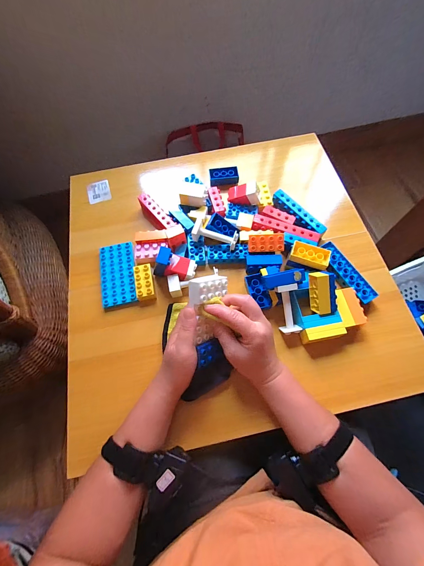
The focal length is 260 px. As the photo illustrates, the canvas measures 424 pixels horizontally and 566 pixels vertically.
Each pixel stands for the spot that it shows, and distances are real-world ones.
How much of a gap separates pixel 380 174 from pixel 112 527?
5.386 feet

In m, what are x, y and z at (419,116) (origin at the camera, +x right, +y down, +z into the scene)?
(1.012, -0.811, 1.259)

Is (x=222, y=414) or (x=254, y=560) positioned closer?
(x=254, y=560)

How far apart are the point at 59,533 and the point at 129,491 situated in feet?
0.263

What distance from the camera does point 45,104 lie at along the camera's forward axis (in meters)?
1.113

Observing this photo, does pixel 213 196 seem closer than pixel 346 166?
Yes

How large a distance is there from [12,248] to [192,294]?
0.673 m

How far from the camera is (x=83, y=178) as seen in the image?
599 mm

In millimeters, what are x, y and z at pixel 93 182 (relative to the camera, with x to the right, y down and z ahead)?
(-276, -231, 599)

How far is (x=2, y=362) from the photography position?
0.594 meters

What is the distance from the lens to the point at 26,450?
0.839m

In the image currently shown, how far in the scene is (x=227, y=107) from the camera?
3.790 feet

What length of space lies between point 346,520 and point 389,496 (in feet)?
0.210

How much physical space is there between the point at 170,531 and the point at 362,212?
1.323m

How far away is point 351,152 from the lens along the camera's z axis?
1.314 metres

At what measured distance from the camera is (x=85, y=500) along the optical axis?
306 mm

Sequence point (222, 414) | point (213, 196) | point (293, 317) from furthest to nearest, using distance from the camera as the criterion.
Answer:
point (213, 196), point (293, 317), point (222, 414)

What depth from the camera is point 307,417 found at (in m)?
0.353

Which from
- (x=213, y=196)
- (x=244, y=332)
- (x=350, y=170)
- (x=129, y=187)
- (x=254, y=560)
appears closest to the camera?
(x=254, y=560)

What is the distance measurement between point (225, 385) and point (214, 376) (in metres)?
0.022

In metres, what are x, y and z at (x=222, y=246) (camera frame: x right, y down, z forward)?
(0.020, -0.070, 0.496)

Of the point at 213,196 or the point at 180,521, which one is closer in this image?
the point at 180,521

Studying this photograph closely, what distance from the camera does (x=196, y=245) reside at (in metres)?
0.498
